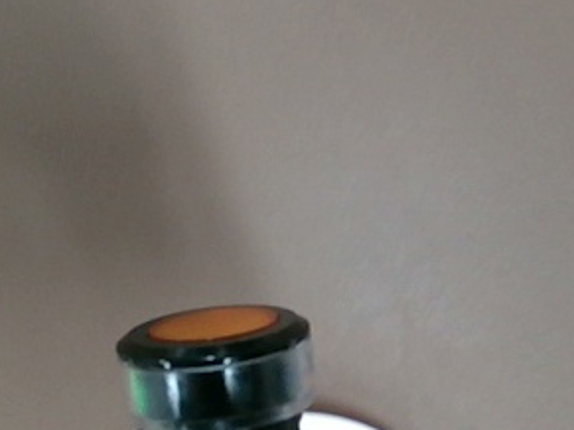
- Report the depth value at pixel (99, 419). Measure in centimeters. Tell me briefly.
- Its depth is about 37.1 centimeters.
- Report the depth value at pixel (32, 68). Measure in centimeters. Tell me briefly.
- Its depth is about 36.6 centimeters.
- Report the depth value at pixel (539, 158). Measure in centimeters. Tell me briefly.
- Its depth is about 37.4 centimeters.
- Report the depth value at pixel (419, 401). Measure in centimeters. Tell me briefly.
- Its depth is about 37.6 centimeters.
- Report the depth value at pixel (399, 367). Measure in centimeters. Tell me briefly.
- Its depth is about 37.5 centimeters.
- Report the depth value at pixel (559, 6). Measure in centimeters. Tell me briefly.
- Its depth is about 37.2 centimeters.
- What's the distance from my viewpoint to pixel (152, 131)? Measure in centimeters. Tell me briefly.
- That's 36.8 centimeters.
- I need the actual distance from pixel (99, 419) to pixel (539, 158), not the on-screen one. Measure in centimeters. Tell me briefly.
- Estimated: 25.1 centimeters.
